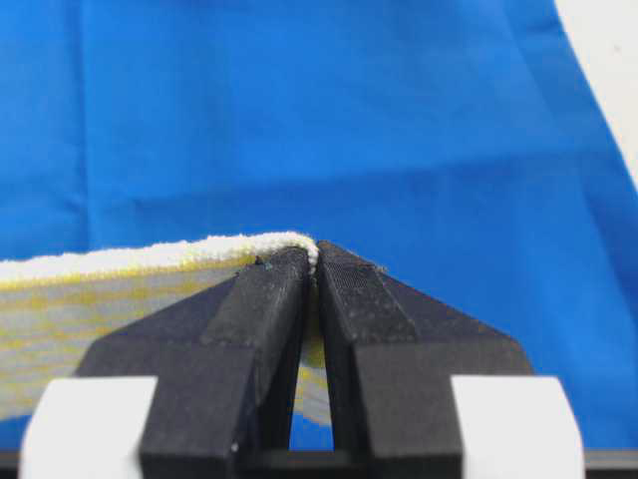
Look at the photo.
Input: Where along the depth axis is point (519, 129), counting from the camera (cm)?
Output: 34.9 cm
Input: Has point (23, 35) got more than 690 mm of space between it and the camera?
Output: No
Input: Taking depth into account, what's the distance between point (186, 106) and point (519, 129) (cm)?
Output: 18.3 cm
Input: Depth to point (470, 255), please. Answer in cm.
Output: 32.8 cm
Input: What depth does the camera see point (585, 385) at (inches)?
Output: 11.9 in
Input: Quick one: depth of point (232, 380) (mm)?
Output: 88 mm
